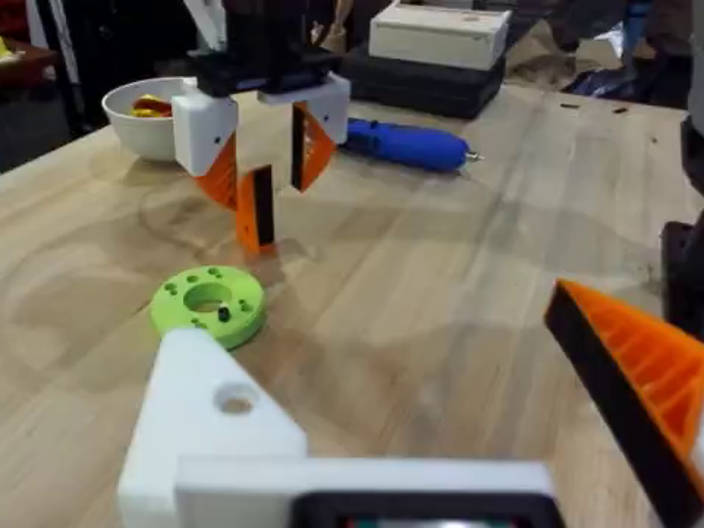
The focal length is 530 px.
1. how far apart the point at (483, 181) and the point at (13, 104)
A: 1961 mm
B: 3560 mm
B: 3560 mm
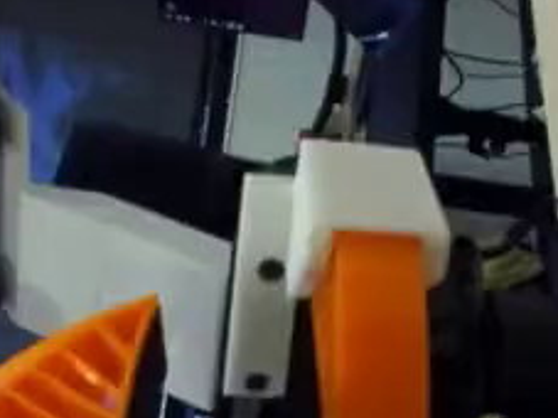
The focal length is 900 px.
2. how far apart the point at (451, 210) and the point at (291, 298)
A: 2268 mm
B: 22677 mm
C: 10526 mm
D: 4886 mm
A: 2268 mm
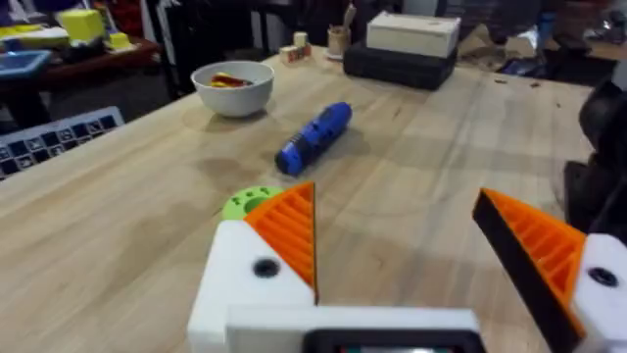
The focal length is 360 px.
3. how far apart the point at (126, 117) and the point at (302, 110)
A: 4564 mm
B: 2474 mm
B: 2474 mm
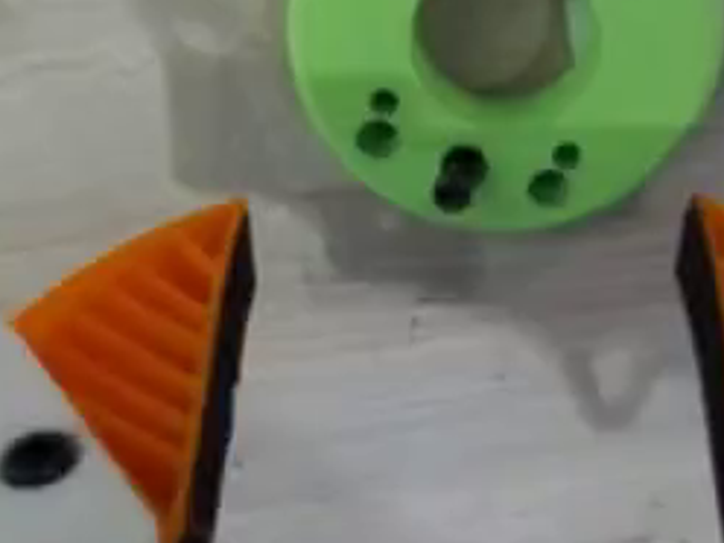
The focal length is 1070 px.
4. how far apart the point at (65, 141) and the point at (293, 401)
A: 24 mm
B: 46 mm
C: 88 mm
C: 88 mm
